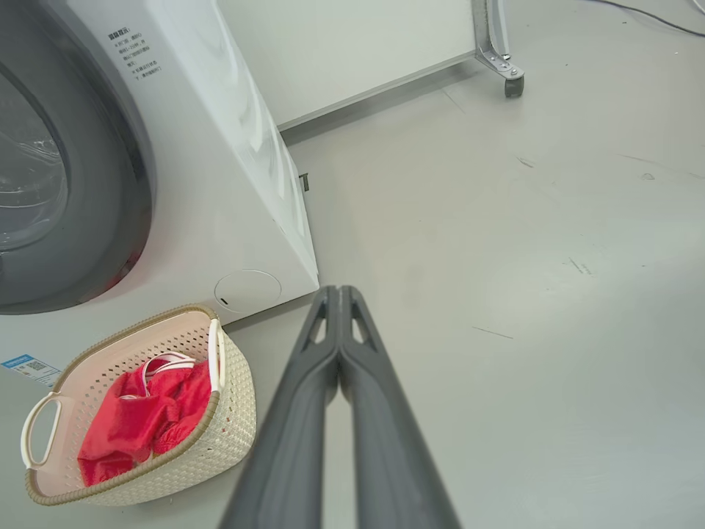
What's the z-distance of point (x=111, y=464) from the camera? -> 45.8 centimetres
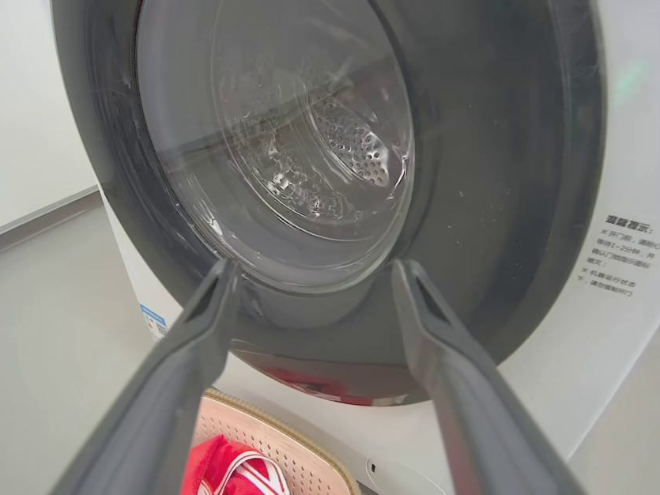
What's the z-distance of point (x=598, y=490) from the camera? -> 54.9 centimetres
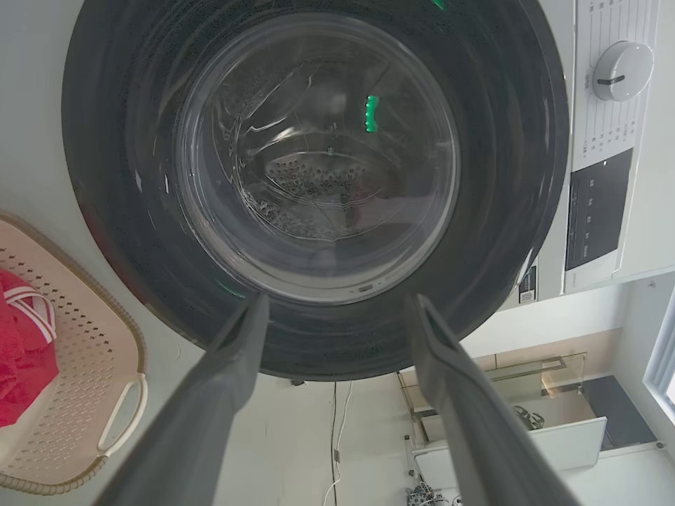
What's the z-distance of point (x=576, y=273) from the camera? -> 43.7 centimetres
